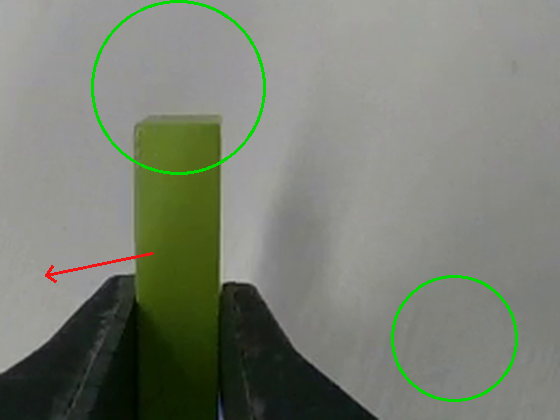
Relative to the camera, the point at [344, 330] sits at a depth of 0.247 m.
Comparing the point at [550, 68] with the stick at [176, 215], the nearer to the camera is the stick at [176, 215].
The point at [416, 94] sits 0.256 m from the camera.
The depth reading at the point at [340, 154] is 0.255 m.
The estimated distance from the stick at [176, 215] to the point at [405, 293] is 0.132 m.
